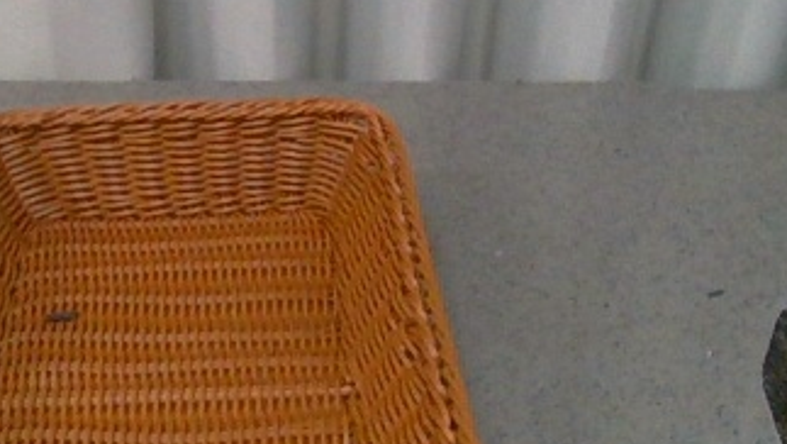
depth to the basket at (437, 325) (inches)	15.8
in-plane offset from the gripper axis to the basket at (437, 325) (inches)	2.4 right; 8.1 down
